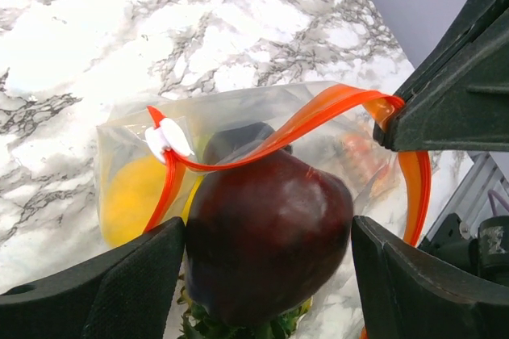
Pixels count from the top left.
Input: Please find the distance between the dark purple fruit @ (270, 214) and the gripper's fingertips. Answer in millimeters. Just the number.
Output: 23
